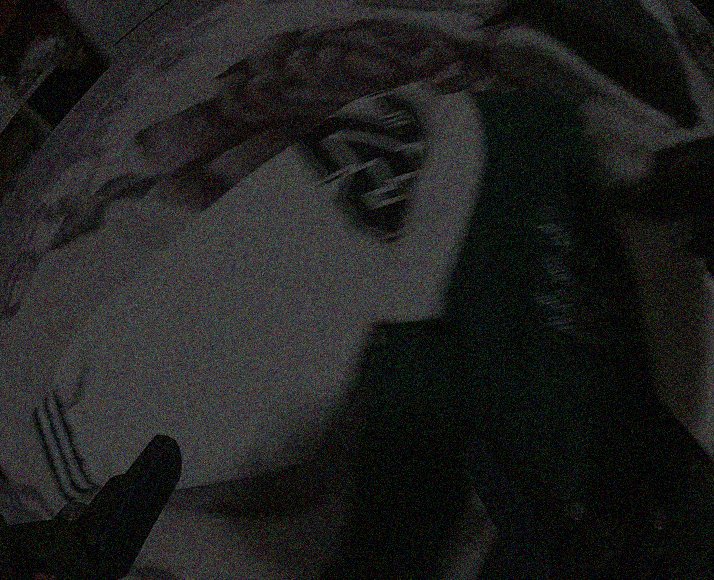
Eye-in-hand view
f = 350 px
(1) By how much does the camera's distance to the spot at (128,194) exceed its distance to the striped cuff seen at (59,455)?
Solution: Around 12.3 cm
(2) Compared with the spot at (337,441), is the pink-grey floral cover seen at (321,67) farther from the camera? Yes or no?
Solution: Yes
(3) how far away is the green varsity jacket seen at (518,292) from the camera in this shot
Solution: Around 18.3 cm
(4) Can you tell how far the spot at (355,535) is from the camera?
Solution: Around 15.4 cm
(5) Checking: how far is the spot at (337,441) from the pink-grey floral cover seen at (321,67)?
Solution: Around 35.8 cm
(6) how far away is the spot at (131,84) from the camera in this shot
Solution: Around 41.3 cm
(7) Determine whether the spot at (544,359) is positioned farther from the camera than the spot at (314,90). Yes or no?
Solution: No
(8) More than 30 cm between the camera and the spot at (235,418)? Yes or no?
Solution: No
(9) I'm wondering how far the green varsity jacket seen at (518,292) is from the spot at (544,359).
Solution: Around 4.1 cm
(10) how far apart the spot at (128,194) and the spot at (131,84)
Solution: Around 32.4 cm
